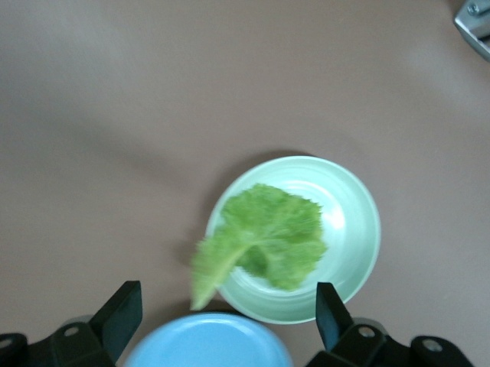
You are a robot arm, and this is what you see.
(1) Does the mint plate near (352, 222) come before or after the image centre in a right-to-left scan?
Solution: before
(2) Where, right or left, would the mint plate near (352, 222) be in a left-right mirrored copy of the picture?
Solution: left
